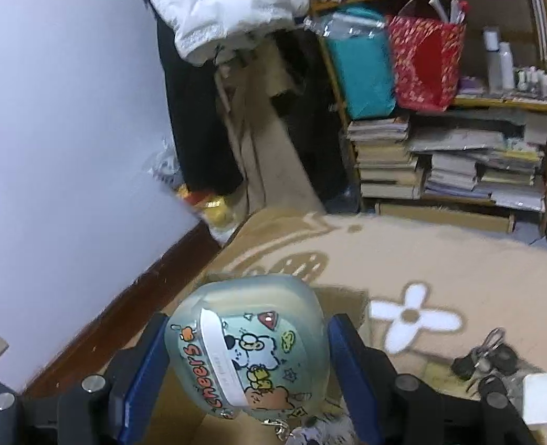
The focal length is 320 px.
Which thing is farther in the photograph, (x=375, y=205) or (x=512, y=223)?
(x=375, y=205)

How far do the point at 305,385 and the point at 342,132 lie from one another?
3.263ft

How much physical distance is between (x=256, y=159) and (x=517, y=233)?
0.920 m

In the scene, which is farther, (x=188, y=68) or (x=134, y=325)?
(x=134, y=325)

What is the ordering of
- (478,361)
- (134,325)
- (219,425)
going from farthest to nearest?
(134,325)
(219,425)
(478,361)

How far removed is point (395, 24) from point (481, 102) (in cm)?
31.3

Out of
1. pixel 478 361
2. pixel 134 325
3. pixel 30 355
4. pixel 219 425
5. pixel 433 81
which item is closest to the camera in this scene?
pixel 478 361

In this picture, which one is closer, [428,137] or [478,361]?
[478,361]

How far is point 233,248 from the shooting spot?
535 millimetres

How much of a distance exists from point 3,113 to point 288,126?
3.060 feet

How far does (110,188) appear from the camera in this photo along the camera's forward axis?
3.354 feet

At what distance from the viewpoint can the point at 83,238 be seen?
3.194 feet

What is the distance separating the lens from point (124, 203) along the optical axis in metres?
1.072

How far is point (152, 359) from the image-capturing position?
0.288ft

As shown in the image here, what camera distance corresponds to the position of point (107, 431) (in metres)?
0.057

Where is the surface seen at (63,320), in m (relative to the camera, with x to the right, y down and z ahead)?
(-0.742, 0.343, 0.940)

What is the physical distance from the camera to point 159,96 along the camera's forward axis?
1087 mm

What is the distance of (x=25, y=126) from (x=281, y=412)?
42.52 inches

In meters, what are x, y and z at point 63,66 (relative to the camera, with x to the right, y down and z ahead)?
(-0.674, -0.523, 0.812)

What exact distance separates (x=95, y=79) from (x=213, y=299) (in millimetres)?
1114

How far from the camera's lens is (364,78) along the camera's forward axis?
0.810 metres

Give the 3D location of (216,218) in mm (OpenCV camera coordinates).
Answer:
(-205, -16, 1150)

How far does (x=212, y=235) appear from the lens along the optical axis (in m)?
1.360
